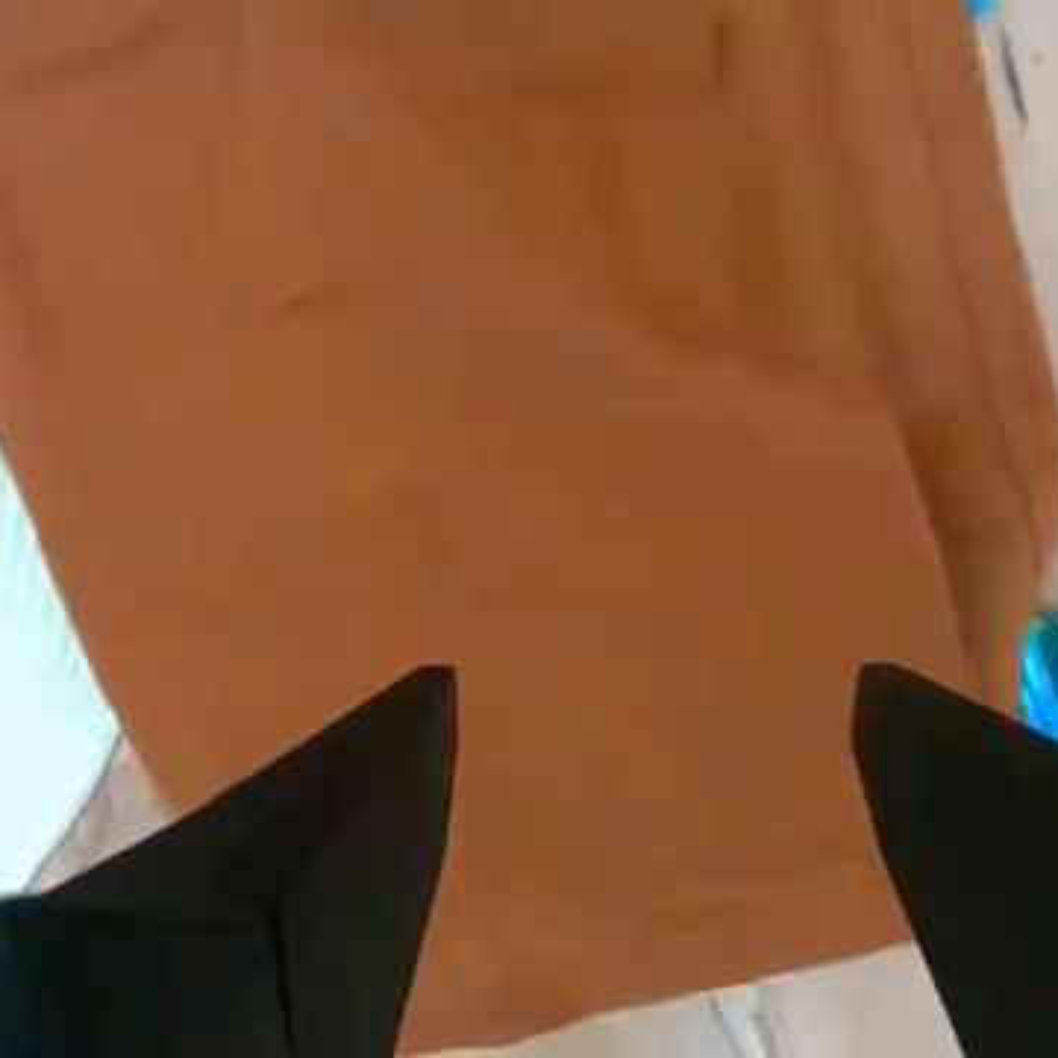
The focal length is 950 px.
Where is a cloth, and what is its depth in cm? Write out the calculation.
Position in the image: (489, 310)
Edge pixels: (48, 552), (1036, 322)
Size in pixels = sqrt((1036 - 48)^2 + (552 - 322)^2) = 1014 px
True size ≈ 23.2 cm
Distance from the camera = focal length * true size / size in pixels = 950 * 23.2 / 1014 = 21.7 cm
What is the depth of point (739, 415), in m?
0.21
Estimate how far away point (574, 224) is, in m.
0.21
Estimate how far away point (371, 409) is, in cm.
21.9
